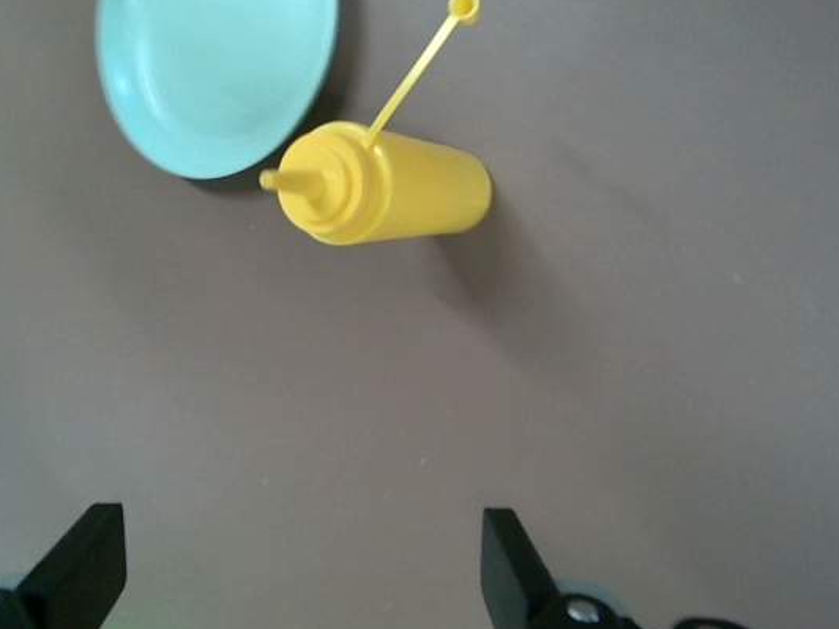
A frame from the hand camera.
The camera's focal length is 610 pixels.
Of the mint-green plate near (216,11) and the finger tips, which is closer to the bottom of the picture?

the finger tips

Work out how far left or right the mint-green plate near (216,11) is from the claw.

0.076 m left

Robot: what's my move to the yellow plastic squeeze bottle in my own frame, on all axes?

0.013 m right, 0.093 m up and 0.065 m forward

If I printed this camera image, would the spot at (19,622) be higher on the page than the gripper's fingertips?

no

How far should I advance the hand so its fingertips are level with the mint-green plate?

0.276 m

